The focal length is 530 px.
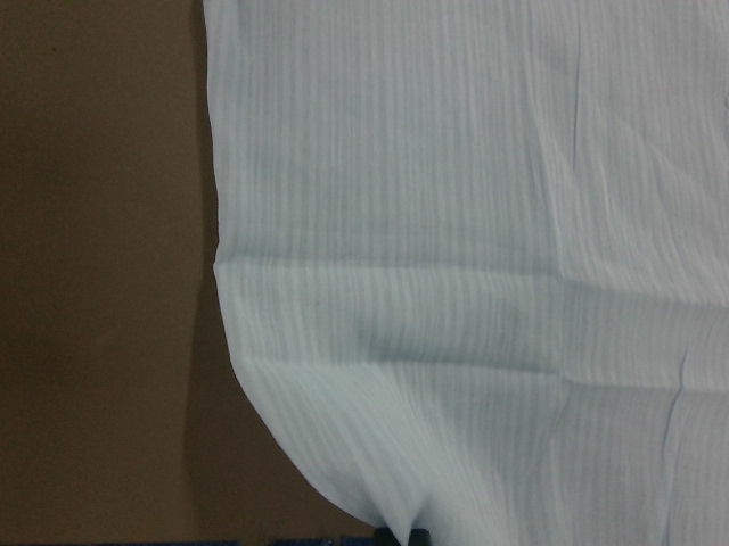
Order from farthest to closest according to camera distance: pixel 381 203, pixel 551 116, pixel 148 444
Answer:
pixel 551 116 → pixel 381 203 → pixel 148 444

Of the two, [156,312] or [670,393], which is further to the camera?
[670,393]

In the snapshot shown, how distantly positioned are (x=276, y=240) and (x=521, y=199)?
111 mm

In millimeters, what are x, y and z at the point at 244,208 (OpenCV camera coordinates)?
(-49, -27, 214)

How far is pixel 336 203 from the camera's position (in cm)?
22.1

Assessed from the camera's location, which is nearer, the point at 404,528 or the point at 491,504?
the point at 404,528

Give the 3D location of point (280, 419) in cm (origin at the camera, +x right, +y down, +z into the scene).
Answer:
(-2.8, 4.8, 17.6)

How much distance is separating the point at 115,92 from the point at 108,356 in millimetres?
105

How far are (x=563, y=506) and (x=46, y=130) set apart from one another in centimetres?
25.7

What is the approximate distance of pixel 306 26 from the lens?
23.2 cm

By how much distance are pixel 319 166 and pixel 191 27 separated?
7.9 cm

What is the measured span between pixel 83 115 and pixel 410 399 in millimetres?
172

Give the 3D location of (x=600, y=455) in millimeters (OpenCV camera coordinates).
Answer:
(101, 77, 227)

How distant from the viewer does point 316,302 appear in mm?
213

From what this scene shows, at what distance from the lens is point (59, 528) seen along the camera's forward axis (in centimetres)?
18.4

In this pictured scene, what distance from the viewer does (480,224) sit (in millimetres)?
233

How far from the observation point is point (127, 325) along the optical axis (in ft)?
0.652

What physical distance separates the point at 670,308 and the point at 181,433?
21.8 cm

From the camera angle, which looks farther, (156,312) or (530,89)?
(530,89)

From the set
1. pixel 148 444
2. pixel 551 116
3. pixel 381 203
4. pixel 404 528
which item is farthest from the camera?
pixel 551 116

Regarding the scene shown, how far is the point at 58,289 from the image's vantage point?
0.196 metres

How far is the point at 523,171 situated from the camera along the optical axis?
9.50 inches

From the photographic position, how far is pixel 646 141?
25.7 centimetres
